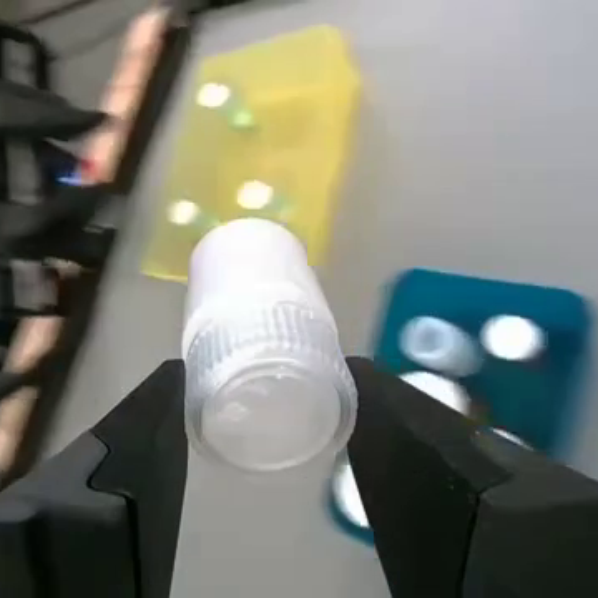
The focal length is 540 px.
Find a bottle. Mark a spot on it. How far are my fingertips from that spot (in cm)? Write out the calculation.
Where the fingertips would meet: pixel (277, 388), depth ≈ 10.9 cm
Bottle: pixel (261, 339), depth ≈ 9.4 cm
Forward = object depth - fingertip depth = 9.4 - 10.9 = -1.5 cm
Right of the fingertips ≈ -0.4 cm
Down from the fingertips ≈ -1.1 cm
Straight-line distance = √(forward² + right² + down²) = √((-1.5)² + (-0.4)² + (-1.1)²) = 1.9 cm
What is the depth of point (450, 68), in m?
0.462
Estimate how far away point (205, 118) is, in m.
0.603
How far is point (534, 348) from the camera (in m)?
0.317
